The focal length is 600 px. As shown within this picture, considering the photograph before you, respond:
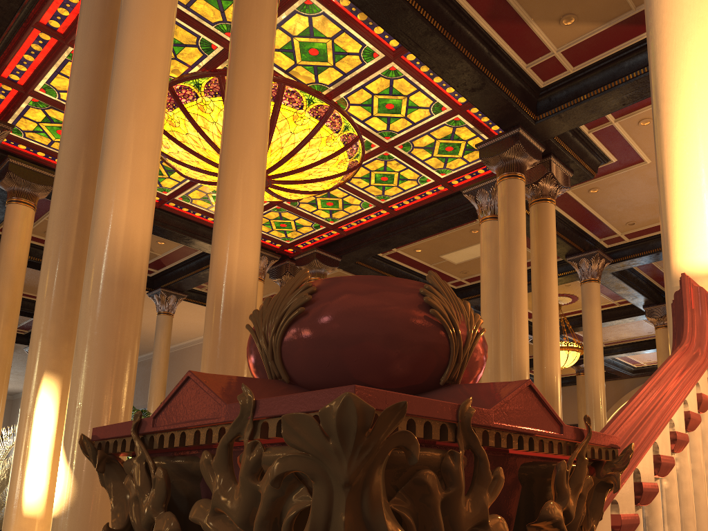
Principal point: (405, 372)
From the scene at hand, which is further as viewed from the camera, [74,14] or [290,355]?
[74,14]

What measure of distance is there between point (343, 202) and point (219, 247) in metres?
6.10

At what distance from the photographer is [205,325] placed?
13.9 feet

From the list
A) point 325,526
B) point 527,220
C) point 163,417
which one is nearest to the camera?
point 325,526

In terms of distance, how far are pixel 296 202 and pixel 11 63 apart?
168 inches

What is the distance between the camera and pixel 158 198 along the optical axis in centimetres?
998

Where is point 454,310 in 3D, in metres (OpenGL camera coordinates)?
(0.06, 0.07, -0.66)

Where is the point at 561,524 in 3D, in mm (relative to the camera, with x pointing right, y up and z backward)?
(166, -155, -615)

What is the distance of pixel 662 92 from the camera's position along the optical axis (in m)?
2.29

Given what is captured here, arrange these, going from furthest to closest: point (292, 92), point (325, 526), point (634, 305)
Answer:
point (634, 305)
point (292, 92)
point (325, 526)

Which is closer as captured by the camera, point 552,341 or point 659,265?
point 552,341

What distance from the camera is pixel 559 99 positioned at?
722 cm

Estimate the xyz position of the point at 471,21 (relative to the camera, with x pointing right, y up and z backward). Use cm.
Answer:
(67, 362, -621)

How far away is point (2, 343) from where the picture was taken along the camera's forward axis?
26.3 ft

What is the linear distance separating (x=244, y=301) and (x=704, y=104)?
3.06 metres

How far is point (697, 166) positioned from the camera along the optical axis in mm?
2128

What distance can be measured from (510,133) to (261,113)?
3976 millimetres

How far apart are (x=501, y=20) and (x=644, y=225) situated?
586 centimetres

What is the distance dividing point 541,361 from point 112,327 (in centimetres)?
555

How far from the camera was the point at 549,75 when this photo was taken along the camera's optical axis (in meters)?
7.03

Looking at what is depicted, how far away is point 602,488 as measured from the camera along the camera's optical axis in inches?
28.5

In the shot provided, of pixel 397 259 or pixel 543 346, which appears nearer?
pixel 543 346

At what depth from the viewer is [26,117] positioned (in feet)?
25.7
